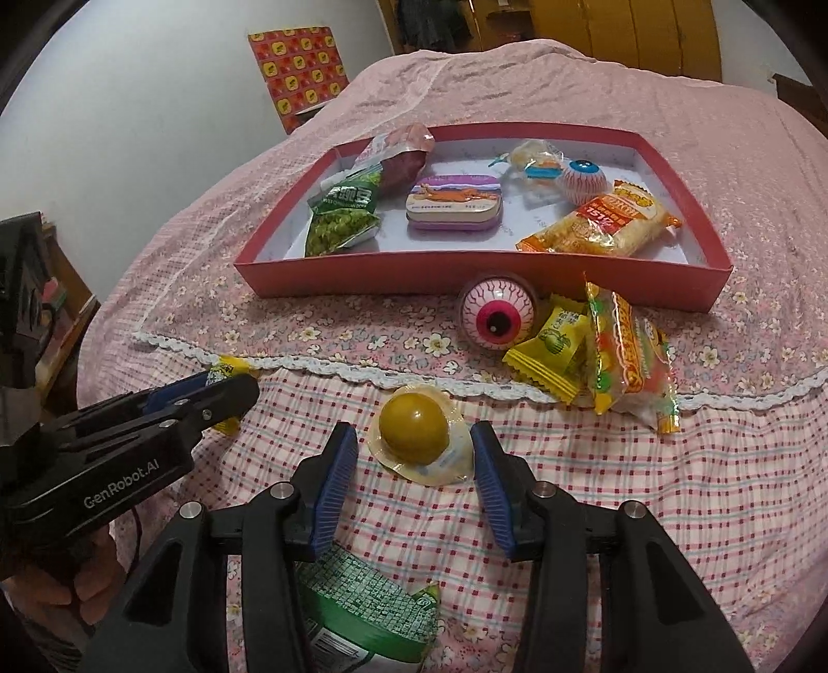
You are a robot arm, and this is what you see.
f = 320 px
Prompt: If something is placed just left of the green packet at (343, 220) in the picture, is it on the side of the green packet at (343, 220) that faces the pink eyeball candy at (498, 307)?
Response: no

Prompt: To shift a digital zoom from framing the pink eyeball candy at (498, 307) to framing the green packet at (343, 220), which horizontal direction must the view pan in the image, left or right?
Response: left

